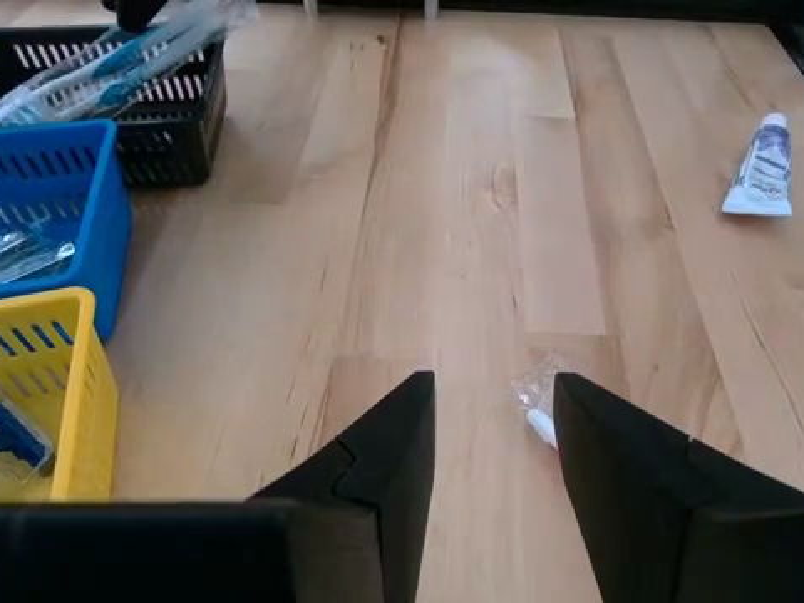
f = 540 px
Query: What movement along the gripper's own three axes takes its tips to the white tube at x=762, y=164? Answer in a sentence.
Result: Move the gripper 186 mm to the right, 24 mm up and 252 mm forward.
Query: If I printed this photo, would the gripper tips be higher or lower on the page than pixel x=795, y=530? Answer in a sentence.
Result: In the photo, the gripper tips appear higher than pixel x=795, y=530.
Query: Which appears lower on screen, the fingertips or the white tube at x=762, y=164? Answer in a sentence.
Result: The fingertips are lower in the picture.
